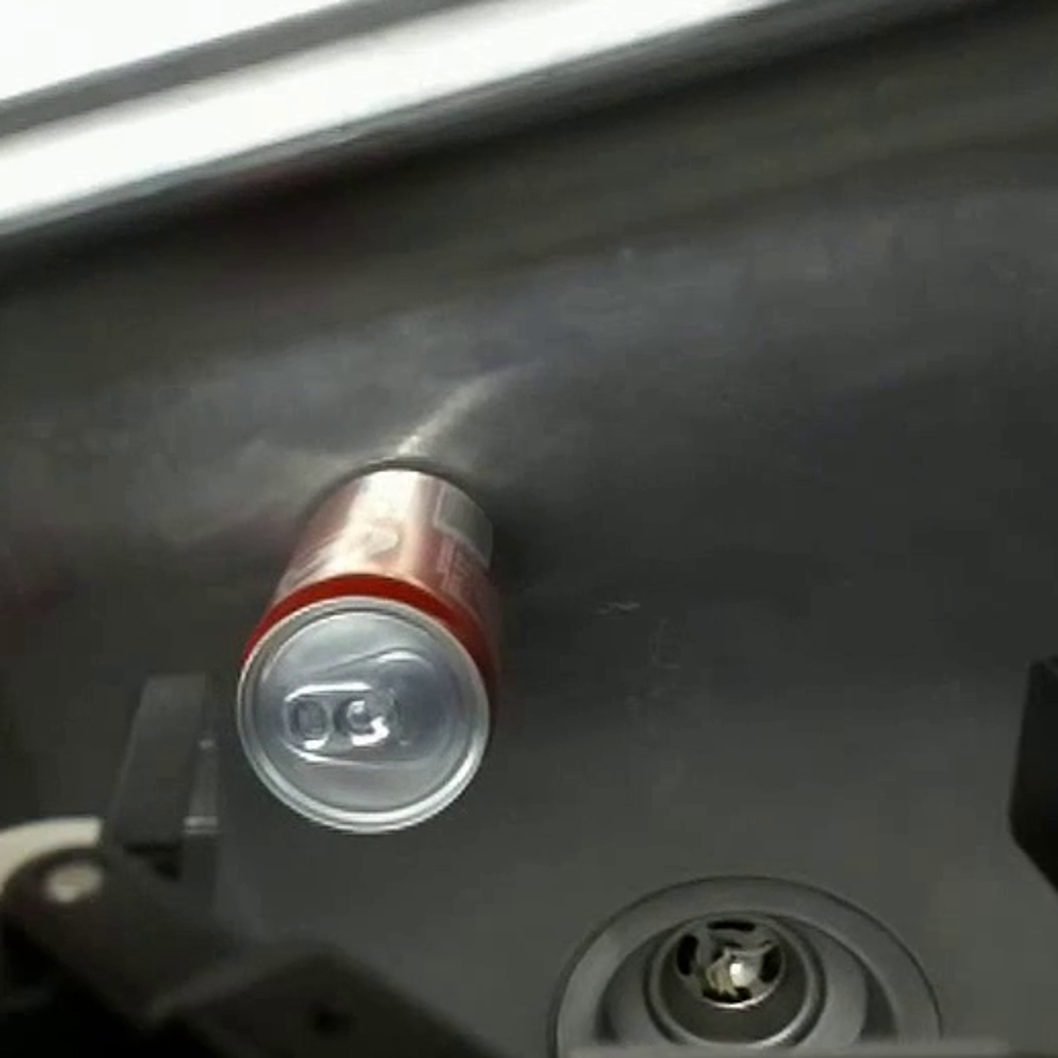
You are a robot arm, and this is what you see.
Measuring x from the photo's centre, increasing to the right, is the drain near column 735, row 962's horizontal error positive or negative?
positive
With x increasing rightward, is the step dx from the drain to the image centre positive?
no
